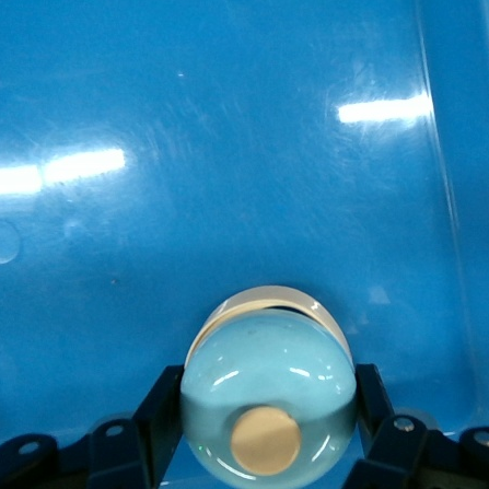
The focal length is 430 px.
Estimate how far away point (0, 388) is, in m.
0.169
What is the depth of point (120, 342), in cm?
16.7
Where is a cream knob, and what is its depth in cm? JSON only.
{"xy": [266, 442], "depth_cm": 11.5}
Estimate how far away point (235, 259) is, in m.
0.164
